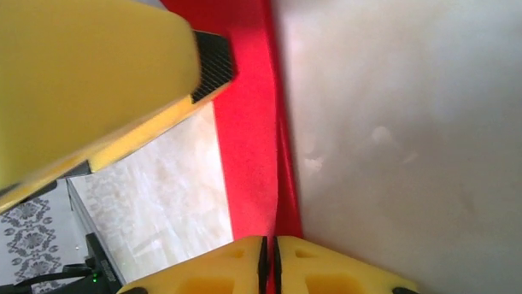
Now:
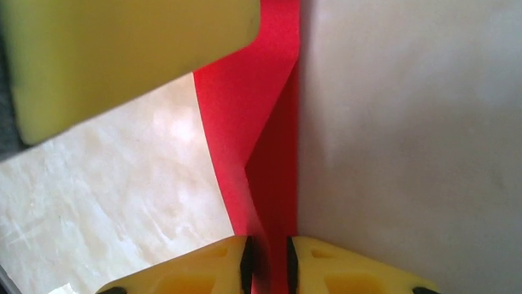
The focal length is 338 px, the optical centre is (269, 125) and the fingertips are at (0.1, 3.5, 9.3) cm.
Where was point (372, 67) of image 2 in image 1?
[338, 88]
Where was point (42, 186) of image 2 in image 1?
[137, 209]
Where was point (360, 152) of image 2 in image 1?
[342, 174]
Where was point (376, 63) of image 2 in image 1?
[341, 84]
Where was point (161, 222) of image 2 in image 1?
[210, 241]
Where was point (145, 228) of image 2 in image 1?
[201, 246]
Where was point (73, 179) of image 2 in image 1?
[154, 203]
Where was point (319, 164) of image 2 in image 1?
[311, 187]
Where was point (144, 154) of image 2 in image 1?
[193, 181]
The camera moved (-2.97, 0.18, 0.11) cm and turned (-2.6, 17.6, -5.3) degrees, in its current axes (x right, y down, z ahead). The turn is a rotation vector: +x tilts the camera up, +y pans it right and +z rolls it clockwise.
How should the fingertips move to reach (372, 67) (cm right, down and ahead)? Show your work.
Same point in image 1: (338, 88)
Lens distortion: small
Without the rotation = (338, 88) rotated by (2.6, -17.6, 5.3) degrees = (237, 75)
Disparity in x = 237 − 372 = -135 px
Pixels from centre = 237 − 269 = -32 px
Depth = (focal length × move right − pixels from centre × move ahead) / disparity = (338 × (-2.97) − (-32) × 0.11) / (-135) = (-1003.86 − (-3.52)) / (-135) = -1000.34 / (-135) = 7.4 cm
Right of the camera = (x − centre x) × depth / focal length = (372 − 269) × 7.4 / 338 = 2.3 cm
Down from the camera = (y − centre y) × depth / focal length = (67 − 125) × 7.4 / 338 = -1.3 cm
From the fingertips = (right, down, depth) − fingertips = (2.3, -1.3, 7.4) − (0.1, 3.5, 9.3) = (2.2, -4.8, -1.9) cm
Is that point where the fingertips would close? no
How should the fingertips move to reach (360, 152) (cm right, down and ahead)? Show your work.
Same point in image 1: (342, 174)
Lens distortion: small
Without the rotation = (342, 174) rotated by (2.6, -17.6, 5.3) degrees = (233, 159)
Disparity in x = 233 − 360 = -127 px
Pixels from centre = 233 − 269 = -36 px
Depth = (focal length × move right − pixels from centre × move ahead) / disparity = (338 × (-2.97) − (-36) × 0.11) / (-127) = (-1003.86 − (-3.96)) / (-127) = -999.9 / (-127) = 7.9 cm
Right of the camera = (x − centre x) × depth / focal length = (360 − 269) × 7.9 / 338 = 2.1 cm
Down from the camera = (y − centre y) × depth / focal length = (152 − 125) × 7.9 / 338 = 0.6 cm
From the fingertips = (right, down, depth) − fingertips = (2.1, 0.6, 7.9) − (0.1, 3.5, 9.3) = (2.0, -2.9, -1.4) cm
Is that point where the fingertips would close? no
